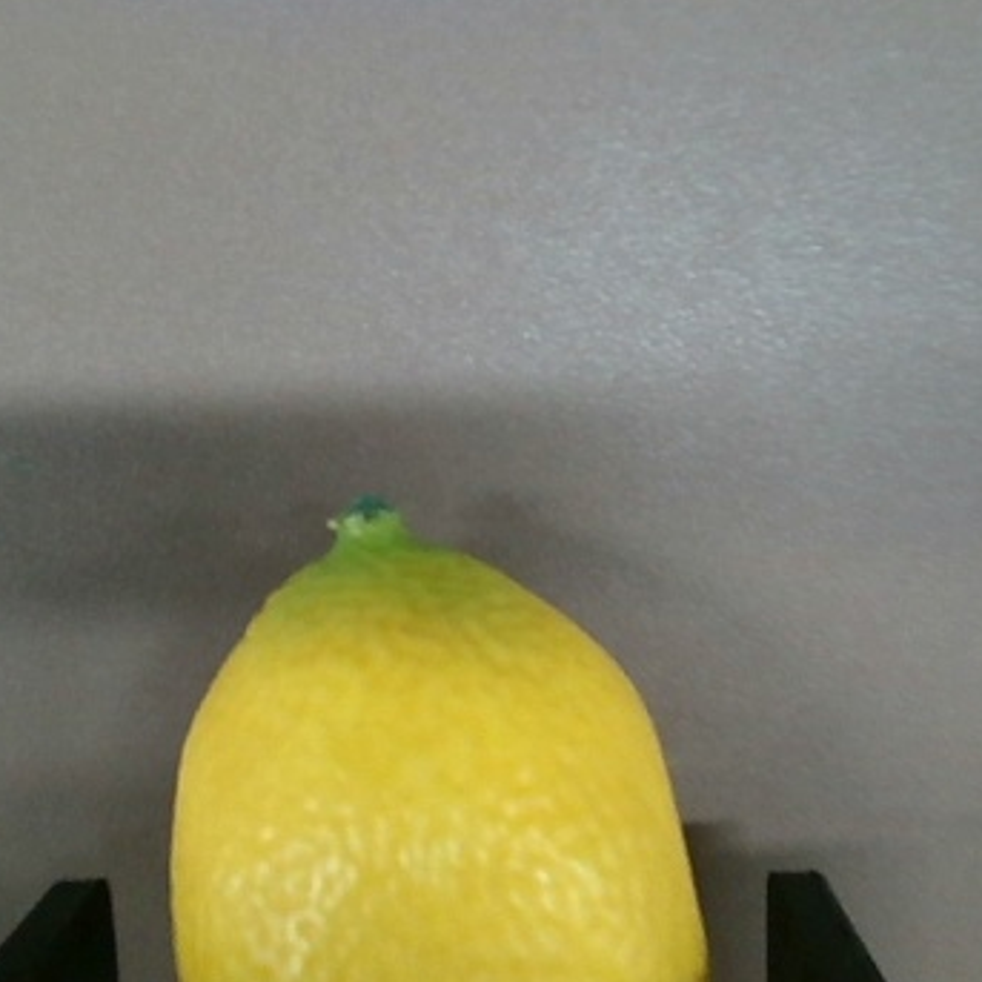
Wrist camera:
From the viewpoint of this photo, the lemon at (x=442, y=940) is 10.7 centimeters away.
